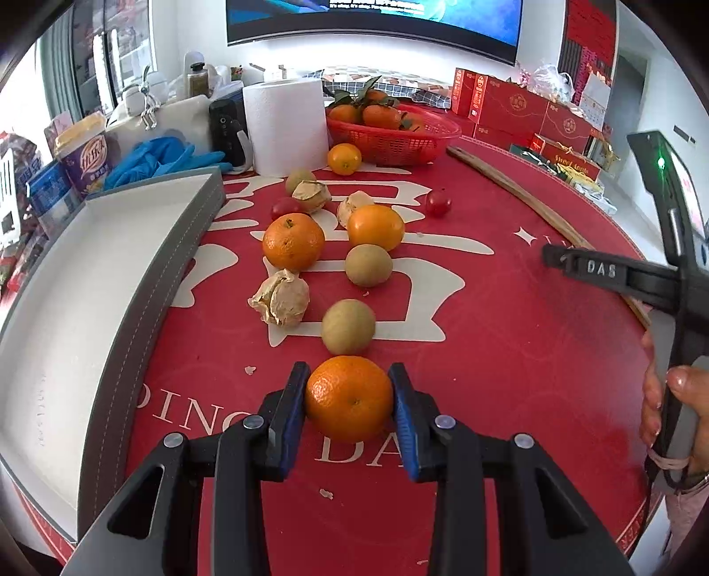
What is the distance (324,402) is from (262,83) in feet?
0.974

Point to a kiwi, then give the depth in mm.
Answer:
(348,326), 123 mm

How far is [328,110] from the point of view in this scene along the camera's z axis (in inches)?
10.13

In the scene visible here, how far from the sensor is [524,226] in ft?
0.722

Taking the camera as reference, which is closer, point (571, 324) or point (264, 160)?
point (571, 324)

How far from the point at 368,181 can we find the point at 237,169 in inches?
5.74

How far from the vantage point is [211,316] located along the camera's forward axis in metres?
0.148

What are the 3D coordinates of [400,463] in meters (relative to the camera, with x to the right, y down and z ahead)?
(0.023, 0.071, 0.103)

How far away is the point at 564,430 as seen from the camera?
0.346 feet

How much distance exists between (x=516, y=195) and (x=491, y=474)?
302mm

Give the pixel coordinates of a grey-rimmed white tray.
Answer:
(89, 283)

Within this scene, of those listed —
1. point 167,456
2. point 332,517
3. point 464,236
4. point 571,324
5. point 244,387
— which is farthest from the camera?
point 464,236

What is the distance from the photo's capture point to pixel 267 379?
127 mm

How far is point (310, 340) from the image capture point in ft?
0.463

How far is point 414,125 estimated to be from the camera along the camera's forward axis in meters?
0.272

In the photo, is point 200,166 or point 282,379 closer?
point 282,379

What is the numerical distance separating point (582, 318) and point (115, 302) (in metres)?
0.354

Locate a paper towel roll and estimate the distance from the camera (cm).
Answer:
(285, 126), 21.0 cm

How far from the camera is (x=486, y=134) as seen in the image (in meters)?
1.081

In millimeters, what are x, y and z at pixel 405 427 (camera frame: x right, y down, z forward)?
(19, 41, 81)
